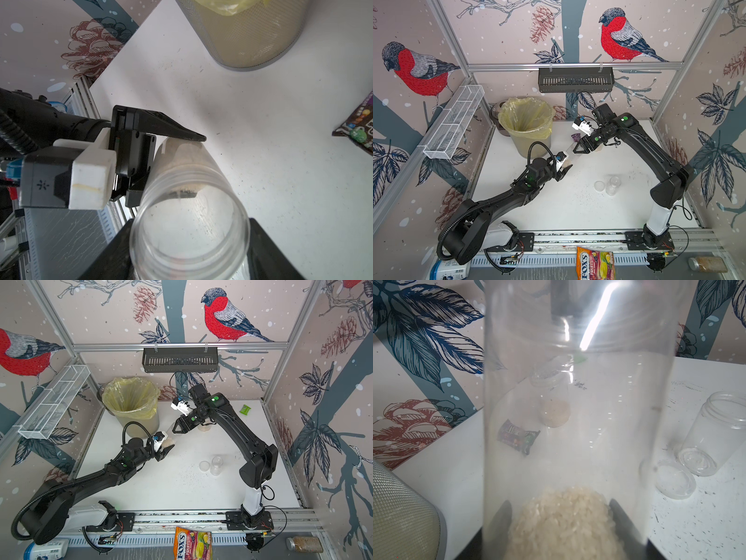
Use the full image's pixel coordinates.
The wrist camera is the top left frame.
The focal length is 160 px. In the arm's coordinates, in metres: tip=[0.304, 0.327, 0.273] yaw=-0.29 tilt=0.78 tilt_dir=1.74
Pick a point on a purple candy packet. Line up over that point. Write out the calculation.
Purple candy packet: at (372, 112)
Spot straight below the gripper: (244, 189)
Offset right in the image ~ 0.201 m
Offset up in the image ~ 0.116 m
Image right, in the arm's axes = (cos(yaw), sin(yaw)) = (cos(-0.29), sin(-0.29)) = (0.958, -0.286)
Image up, in the arm's axes = (-sin(yaw), cos(yaw)) = (0.286, 0.958)
Move = offset right * image right + offset up * image up = 0.201 * (0.958, -0.286) + 0.116 * (0.286, 0.958) = (0.226, 0.054) m
Goal = tip + move = (0.304, 0.327) + (0.226, 0.054) = (0.530, 0.381) m
Distance to move = sqrt(0.226**2 + 0.054**2) = 0.232 m
Lined up before moving (within 0.02 m)? 0.232 >= 0.02, so no
